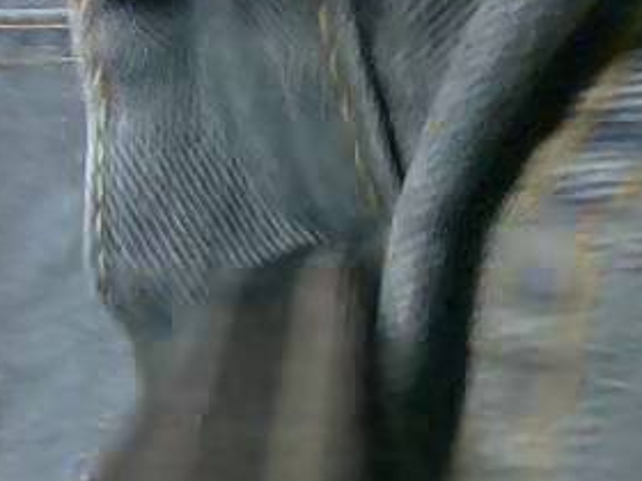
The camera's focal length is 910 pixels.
Q: Estimate the camera's range to pixel <484, 99>. Answer in a sentence.
A: Looking through the camera, pixel <484, 99> is about 71 millimeters away.
Q: Find the depth of pixel <423, 51>. Answer in a sentence.
A: The camera is separated from pixel <423, 51> by 83 millimeters.
Q: How much is the distance from pixel <569, 138> to pixel <423, 51>? Answer in a sentence.
A: A string stretched from pixel <569, 138> to pixel <423, 51> would measure 19 millimeters.
Q: Tell me how far into the scene pixel <519, 99> sits, measured from the camera. Answer in a sentence.
A: Seen from the camera, pixel <519, 99> lies at a depth of 71 millimeters.
Q: What is the depth value of pixel <329, 255>? Answer in a sentence.
A: The picture puts pixel <329, 255> at a depth of 82 millimeters.
Q: Depth estimate for pixel <246, 56>, please. Answer in a sentence.
A: In camera coordinates, pixel <246, 56> has a depth of 94 millimeters.
Q: Please report the distance between the lens and pixel <569, 138>. Answer in a sentence.
A: By my estimate, pixel <569, 138> is 70 millimeters from the camera.
